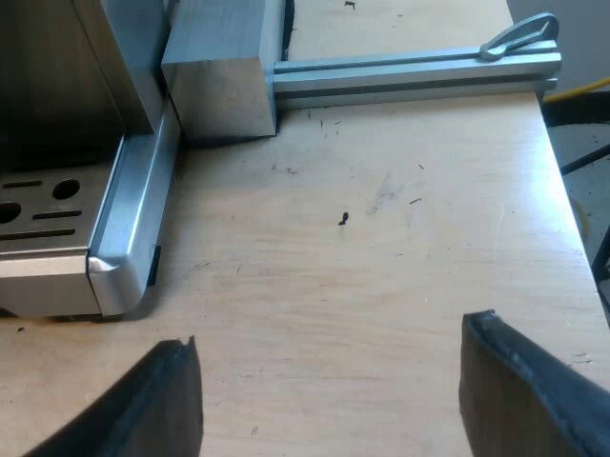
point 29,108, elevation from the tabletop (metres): 0.08
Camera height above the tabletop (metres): 0.33
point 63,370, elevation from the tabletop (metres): 0.00
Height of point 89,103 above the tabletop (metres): 0.08
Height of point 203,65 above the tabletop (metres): 0.08
